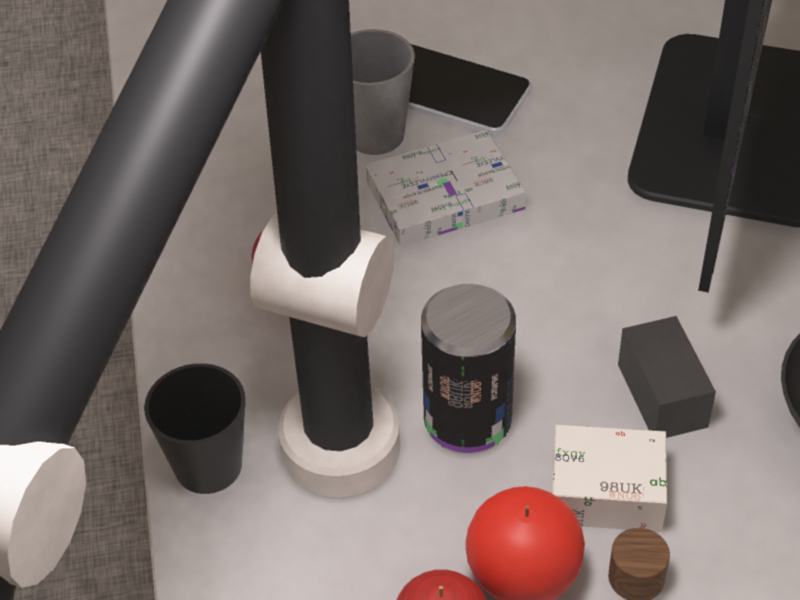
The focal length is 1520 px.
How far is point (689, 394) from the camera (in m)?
1.10
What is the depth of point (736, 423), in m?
1.14
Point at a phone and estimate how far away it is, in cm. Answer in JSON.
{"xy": [465, 91], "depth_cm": 137.6}
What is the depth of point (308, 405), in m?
1.06
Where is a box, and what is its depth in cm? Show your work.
Pixel: (445, 187)
Endpoints: (379, 206), (510, 167)
Apparent span = √((510 - 379)² + (206 - 167)²) = 137 px
Real span ≈ 11.6 cm
Distance from the camera = focal length × real span / apparent span = 1520 × 11.6 / 137 = 128.7 cm
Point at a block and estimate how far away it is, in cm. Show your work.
Pixel: (666, 377)
Endpoints: (641, 324), (691, 431)
Apparent span = √((691 - 641)² + (431 - 324)²) = 118 px
Real span ≈ 8.8 cm
Distance from the camera = focal length × real span / apparent span = 1520 × 8.8 / 118 = 113.4 cm
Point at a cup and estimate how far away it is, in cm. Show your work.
Pixel: (199, 416)
Endpoints: (176, 368), (234, 480)
Apparent span = √((234 - 176)² + (480 - 368)²) = 126 px
Real span ≈ 9.3 cm
Distance from the camera = focal length × real span / apparent span = 1520 × 9.3 / 126 = 112.2 cm
